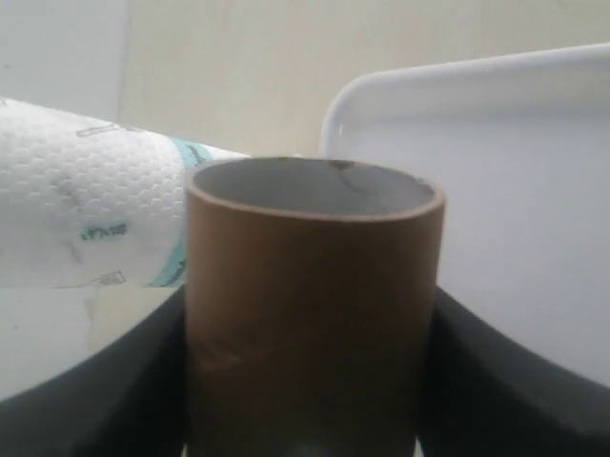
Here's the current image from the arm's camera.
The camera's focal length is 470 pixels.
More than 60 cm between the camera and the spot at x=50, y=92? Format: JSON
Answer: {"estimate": false}
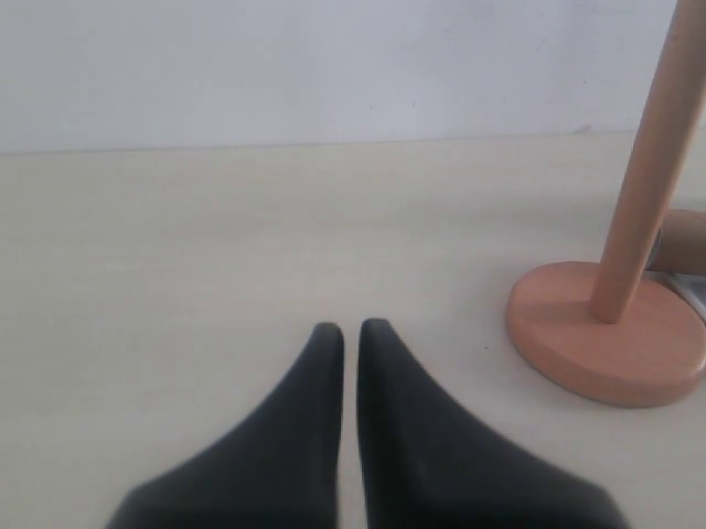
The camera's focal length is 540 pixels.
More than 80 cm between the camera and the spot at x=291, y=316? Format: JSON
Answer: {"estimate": false}
